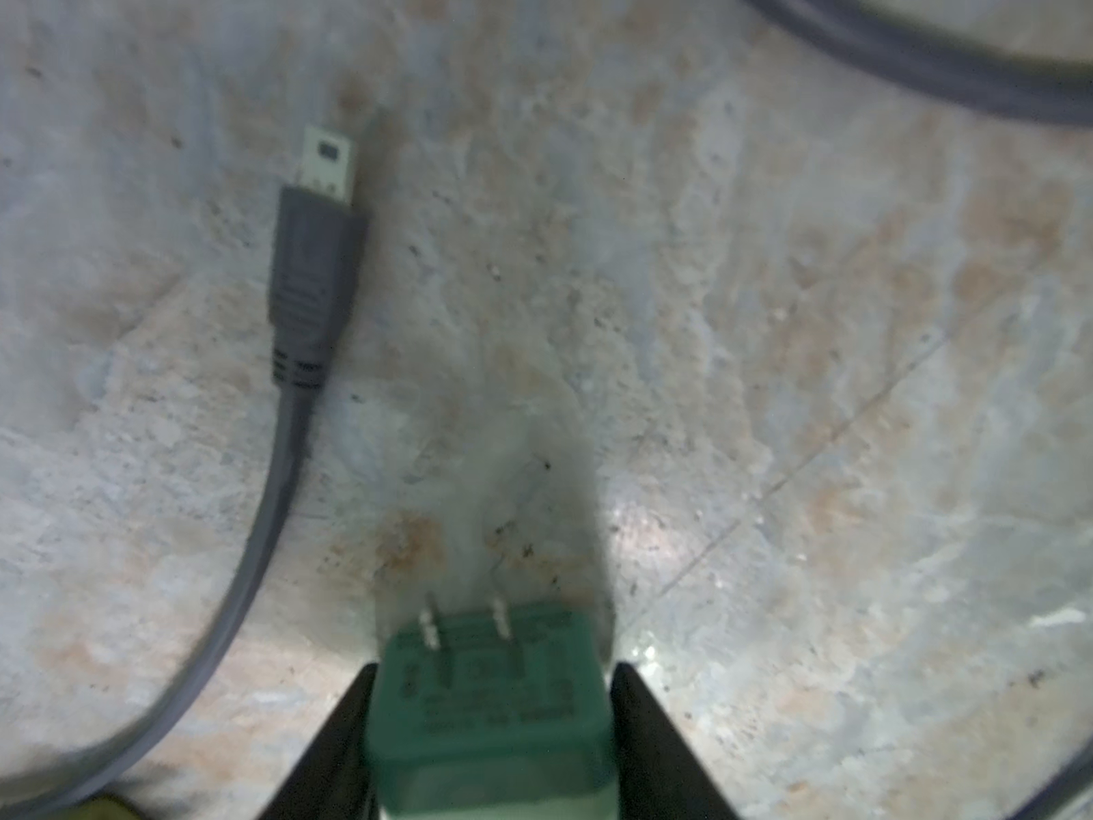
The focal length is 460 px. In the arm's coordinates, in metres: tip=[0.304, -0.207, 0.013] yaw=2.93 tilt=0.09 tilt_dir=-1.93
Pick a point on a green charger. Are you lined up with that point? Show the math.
Green charger: pixel (490, 736)
Spot straight below the gripper: (497, 656)
Error right in the image ≈ -0.002 m
Error up in the image ≈ 0.014 m, after correcting for the viewing angle (in raw pixels, the point is below the landing spot)
Image right, in the arm's axes = (cos(yaw), sin(yaw)) = (cos(2.93), sin(2.93)) = (-0.978, 0.210)
Image up, in the arm's axes = (-sin(yaw), cos(yaw)) = (-0.210, -0.978)
Move = error right × image right + error up × image up = -0.002 × (-0.978, 0.210) + 0.014 × (-0.210, -0.978) = (-0.001, -0.014) m
Goal = tip + move = (0.304, -0.207) + (-0.001, -0.014) = (0.303, -0.221) m
Distance to move = √((-0.001)² + (-0.014)²) = 0.014 m
Lined up (within 0.02 m)? 0.014 < 0.02, so yes
